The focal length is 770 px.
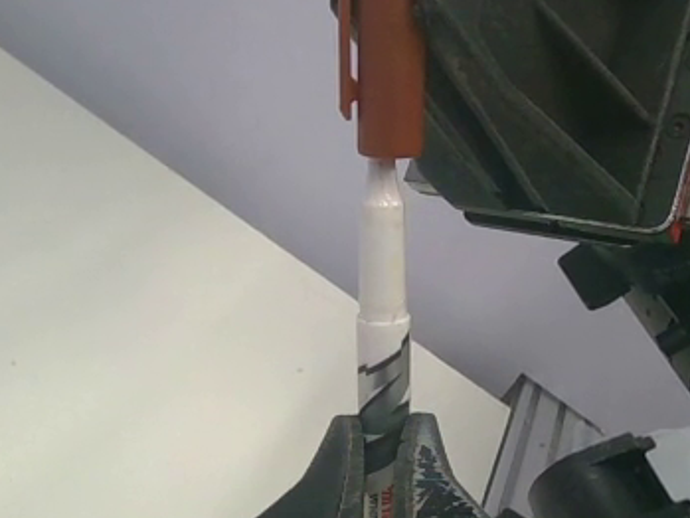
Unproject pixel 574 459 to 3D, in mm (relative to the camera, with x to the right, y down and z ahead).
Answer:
(129, 113, 417)

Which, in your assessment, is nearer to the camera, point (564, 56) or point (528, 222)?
point (564, 56)

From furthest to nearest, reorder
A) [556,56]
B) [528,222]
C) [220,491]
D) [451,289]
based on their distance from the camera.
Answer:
[451,289] > [220,491] > [528,222] > [556,56]

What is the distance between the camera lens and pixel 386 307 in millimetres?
133

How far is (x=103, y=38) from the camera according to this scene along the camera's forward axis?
77.9 centimetres

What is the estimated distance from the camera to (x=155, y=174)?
71.3 centimetres

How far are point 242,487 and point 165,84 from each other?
44.3 cm

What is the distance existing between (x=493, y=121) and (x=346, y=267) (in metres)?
0.623

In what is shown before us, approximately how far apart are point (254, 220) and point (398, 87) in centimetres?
66.7

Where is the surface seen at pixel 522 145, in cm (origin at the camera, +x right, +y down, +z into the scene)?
(3.5, -2.2, 15.1)

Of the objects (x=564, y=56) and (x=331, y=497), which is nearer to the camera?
(x=331, y=497)

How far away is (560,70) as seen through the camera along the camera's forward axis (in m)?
0.157

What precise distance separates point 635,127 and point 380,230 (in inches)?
3.00

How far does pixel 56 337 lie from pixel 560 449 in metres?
0.428

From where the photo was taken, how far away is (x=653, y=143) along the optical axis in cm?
17.1

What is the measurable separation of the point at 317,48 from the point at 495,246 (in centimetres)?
24.1

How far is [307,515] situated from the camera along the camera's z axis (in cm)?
9.4

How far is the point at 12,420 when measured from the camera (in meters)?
0.433

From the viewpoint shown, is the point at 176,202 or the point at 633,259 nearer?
the point at 633,259

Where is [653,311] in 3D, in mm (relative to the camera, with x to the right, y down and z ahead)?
(128, 22, 307)

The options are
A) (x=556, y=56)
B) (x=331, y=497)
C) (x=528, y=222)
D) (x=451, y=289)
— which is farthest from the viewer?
(x=451, y=289)

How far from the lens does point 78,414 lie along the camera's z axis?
458 millimetres

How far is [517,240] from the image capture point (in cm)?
70.3
